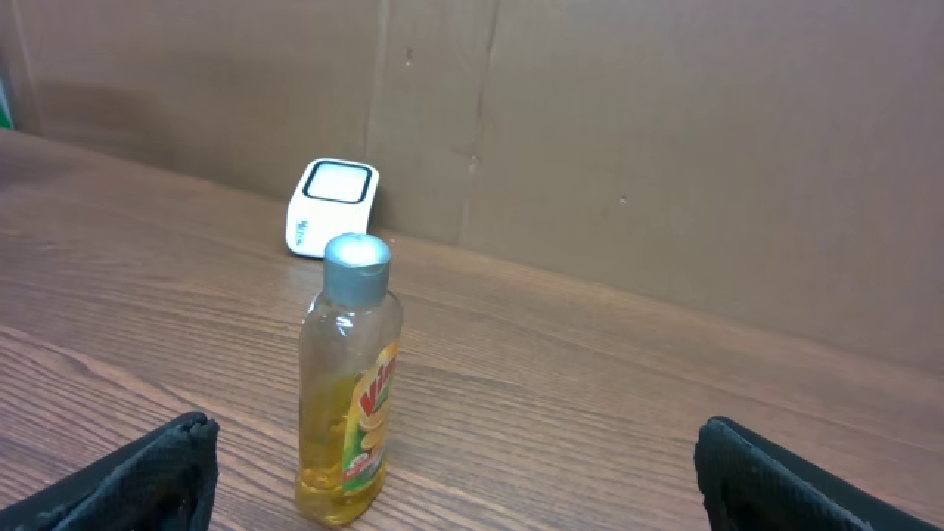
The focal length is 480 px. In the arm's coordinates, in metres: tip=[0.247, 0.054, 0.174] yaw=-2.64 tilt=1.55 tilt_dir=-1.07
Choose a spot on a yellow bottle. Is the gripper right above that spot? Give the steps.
Yellow bottle: at (356, 314)
Going straight down, the gripper lands: below the image
Error right in the image ≈ -0.044 m
Error up in the image ≈ 0.120 m
Image right, in the arm's axes = (cos(yaw), sin(yaw)) = (cos(-2.64), sin(-2.64)) = (-0.877, -0.481)
Image up, in the arm's axes = (-sin(yaw), cos(yaw)) = (0.481, -0.877)
Move = error right · image right + error up · image up = -0.044 · (-0.877, -0.481) + 0.120 · (0.481, -0.877) = (0.096, -0.084) m
Goal = tip + move = (0.247, 0.054) + (0.096, -0.084) = (0.343, -0.030) m
Distance to move = √(0.096² + (-0.084)²) = 0.128 m
Lined up (within 0.02 m)? 0.128 ≥ 0.02, so no
